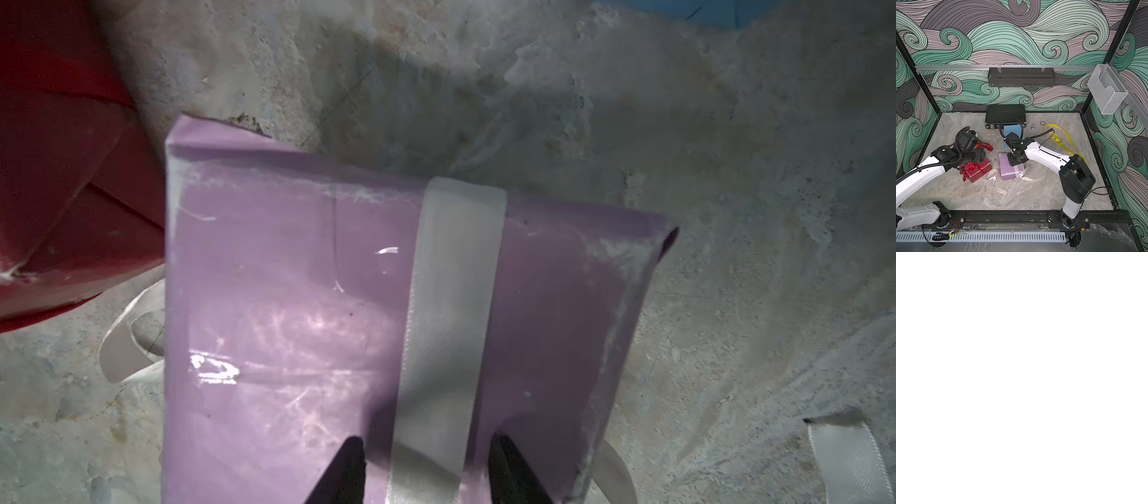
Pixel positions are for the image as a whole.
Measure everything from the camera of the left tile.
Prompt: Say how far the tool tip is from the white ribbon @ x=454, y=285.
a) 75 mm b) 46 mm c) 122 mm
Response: b

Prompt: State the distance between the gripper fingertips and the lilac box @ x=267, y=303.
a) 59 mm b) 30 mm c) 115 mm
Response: a

